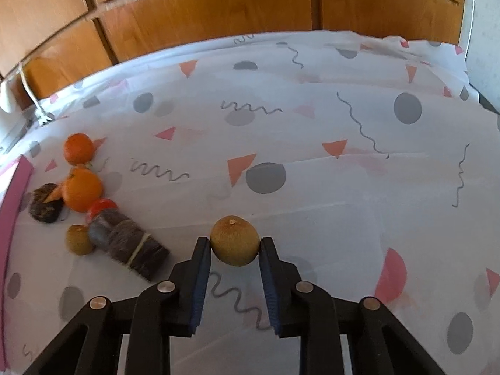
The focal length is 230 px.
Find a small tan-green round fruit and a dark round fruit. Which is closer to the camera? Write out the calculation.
Small tan-green round fruit: at (234, 245), depth ≈ 11.3 cm
Dark round fruit: at (45, 208), depth ≈ 16.9 cm
Depths: 11.3 < 16.9
Closer: small tan-green round fruit
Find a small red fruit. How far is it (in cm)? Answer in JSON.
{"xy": [101, 207], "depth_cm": 15.5}
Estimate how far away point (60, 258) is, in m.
0.153
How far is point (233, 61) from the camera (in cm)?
25.6
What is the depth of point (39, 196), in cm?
17.2
